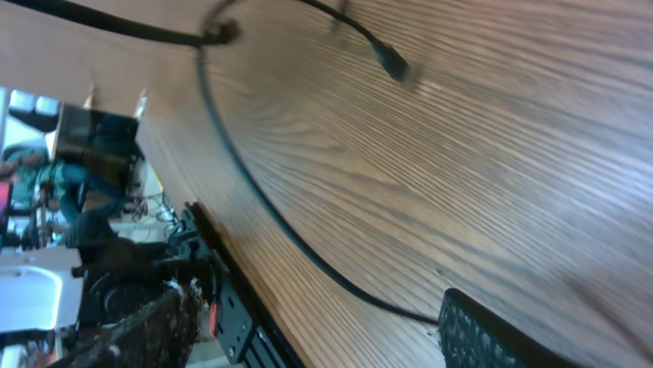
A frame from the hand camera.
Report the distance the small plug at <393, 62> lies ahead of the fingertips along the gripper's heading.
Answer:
22cm.
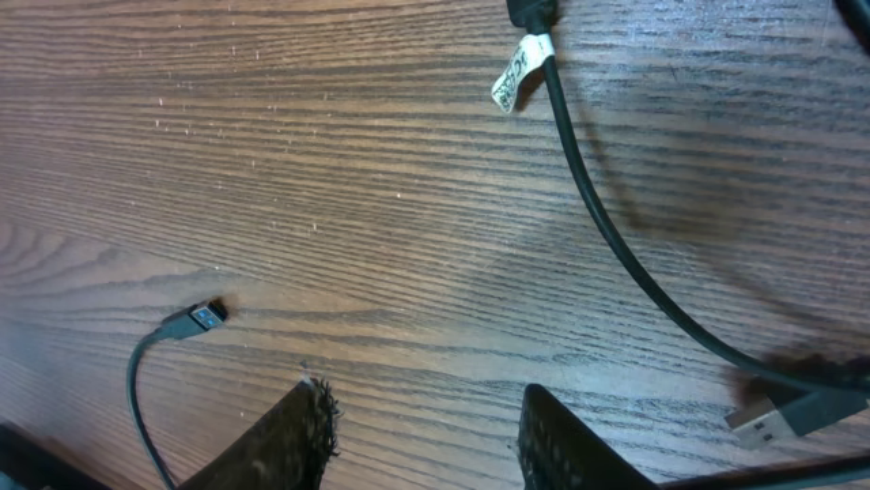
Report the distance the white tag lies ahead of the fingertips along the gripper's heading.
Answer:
5cm.
